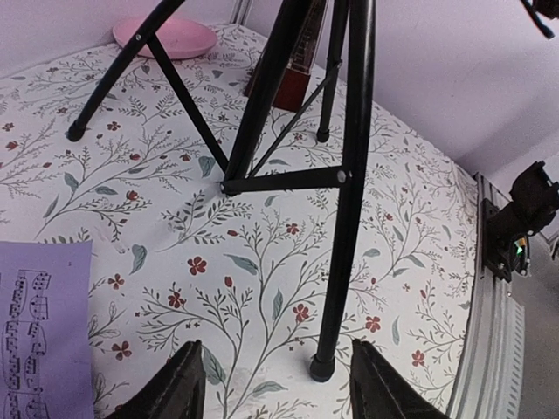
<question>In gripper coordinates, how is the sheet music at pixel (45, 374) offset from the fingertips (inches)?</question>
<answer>6.2 in left, 3.0 in down and 0.4 in forward to get there.</answer>
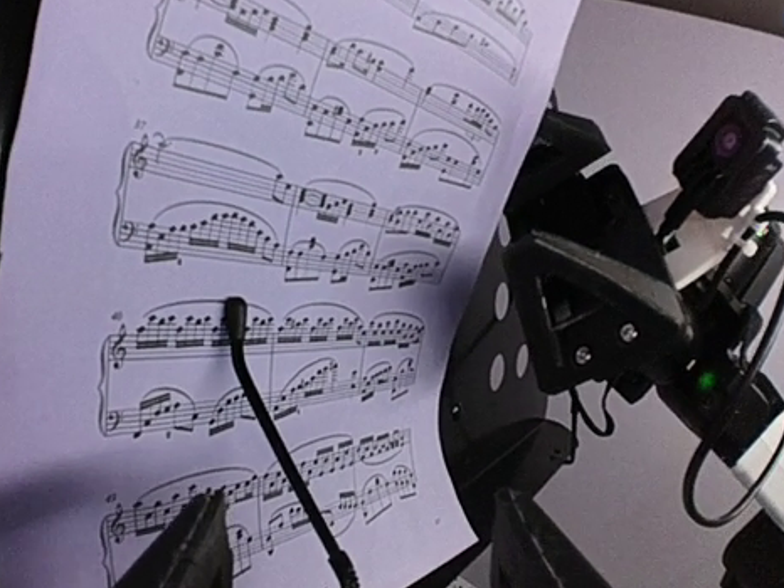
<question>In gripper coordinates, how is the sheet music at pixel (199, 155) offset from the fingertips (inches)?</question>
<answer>1.6 in left, 1.7 in up and 2.9 in forward to get there.</answer>
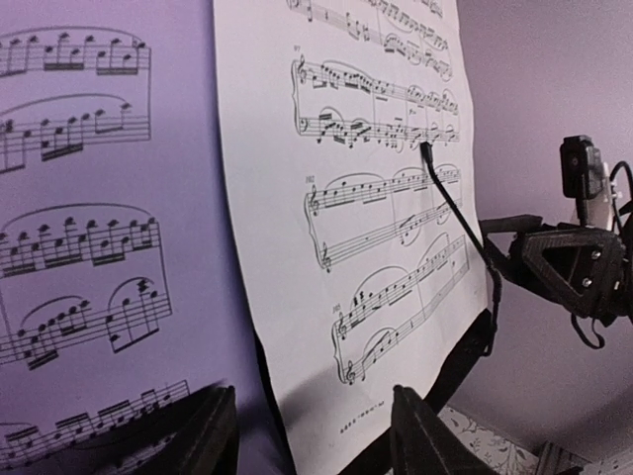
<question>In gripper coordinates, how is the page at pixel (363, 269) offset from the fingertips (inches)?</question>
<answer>0.8 in right, 0.6 in up and 2.1 in forward to get there.</answer>
